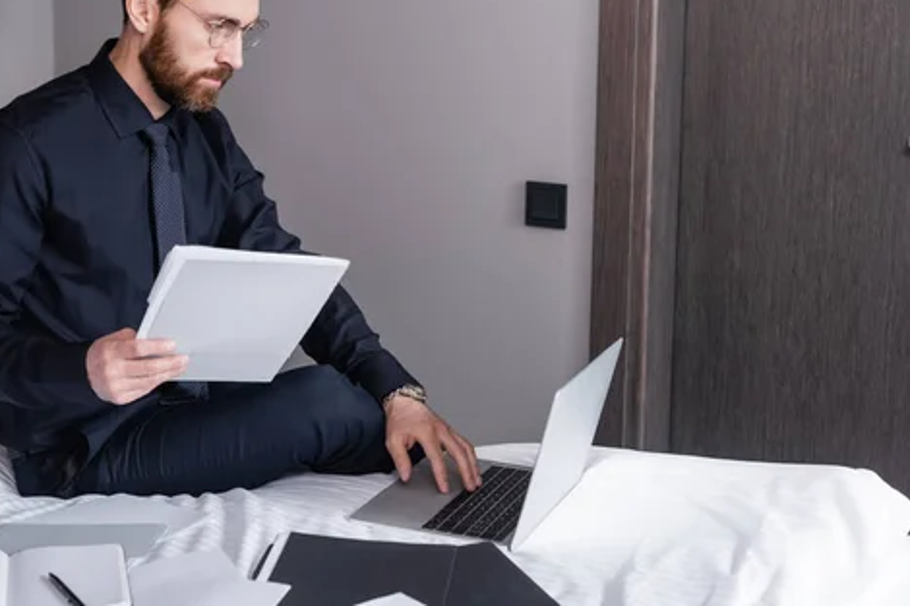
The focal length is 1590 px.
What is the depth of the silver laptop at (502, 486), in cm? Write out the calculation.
Opposite edges: (350, 517), (623, 345)
Actual span ~ 41.0 cm
Apparent span = sqrt((623 - 350)**2 + (517 - 345)**2) = 323 px
Depth = focal length * actual span / apparent span = 1590 * 41.0 / 323 = 201.8 cm
